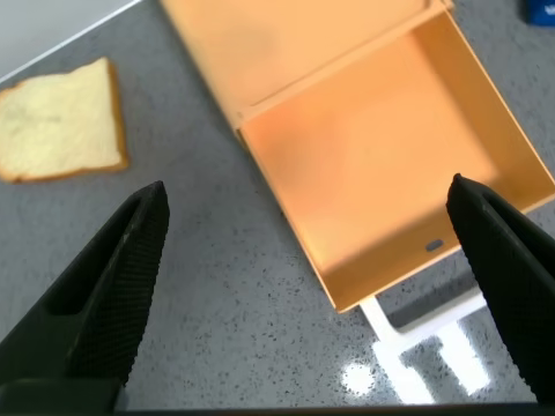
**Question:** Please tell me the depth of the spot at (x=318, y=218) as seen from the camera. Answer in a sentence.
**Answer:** In camera coordinates, the spot at (x=318, y=218) has a depth of 35.0 centimeters.

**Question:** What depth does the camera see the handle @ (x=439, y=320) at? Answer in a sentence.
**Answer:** The distance from the camera to the handle @ (x=439, y=320) is 30.4 centimeters.

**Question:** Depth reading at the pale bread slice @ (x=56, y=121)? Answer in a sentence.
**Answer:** The pale bread slice @ (x=56, y=121) lies at roughly 36.2 centimeters from the camera.

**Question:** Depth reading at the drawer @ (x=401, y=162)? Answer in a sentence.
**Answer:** The distance between the camera and the drawer @ (x=401, y=162) comes out to 35.1 centimeters.

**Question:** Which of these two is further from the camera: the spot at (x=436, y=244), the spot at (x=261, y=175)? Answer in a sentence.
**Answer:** For the spot at (x=436, y=244) versus the spot at (x=261, y=175), the deeper object is the spot at (x=261, y=175).

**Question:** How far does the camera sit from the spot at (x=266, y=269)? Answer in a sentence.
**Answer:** As far as I can tell, the spot at (x=266, y=269) is 35.0 centimeters from the camera.

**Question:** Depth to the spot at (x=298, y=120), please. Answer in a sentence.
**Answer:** Seen from the camera, the spot at (x=298, y=120) lies at a depth of 36.1 centimeters.

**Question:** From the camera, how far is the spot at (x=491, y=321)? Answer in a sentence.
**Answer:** The depth of the spot at (x=491, y=321) is 32.9 centimeters.

